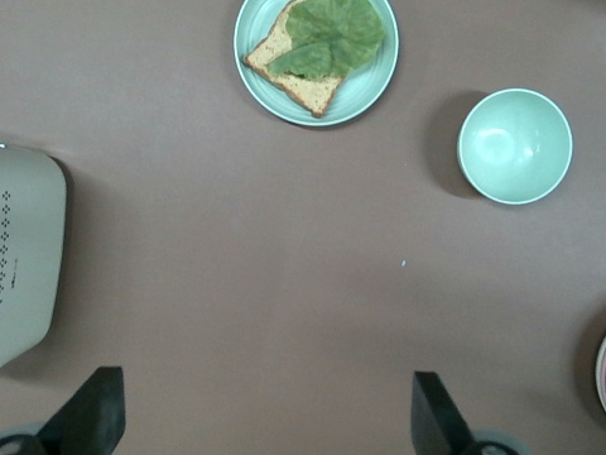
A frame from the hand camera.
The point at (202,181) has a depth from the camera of 24.3 inches.
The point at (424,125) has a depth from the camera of 24.4 inches.
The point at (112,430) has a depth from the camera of 5.7 inches.
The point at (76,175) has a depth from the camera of 24.2 inches.
